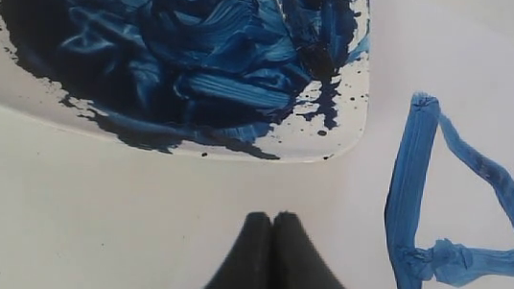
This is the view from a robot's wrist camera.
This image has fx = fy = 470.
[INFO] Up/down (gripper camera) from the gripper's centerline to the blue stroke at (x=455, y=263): Down.
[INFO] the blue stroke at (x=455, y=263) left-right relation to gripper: Right.
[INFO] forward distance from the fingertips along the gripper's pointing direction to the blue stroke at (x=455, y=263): 13.4cm.
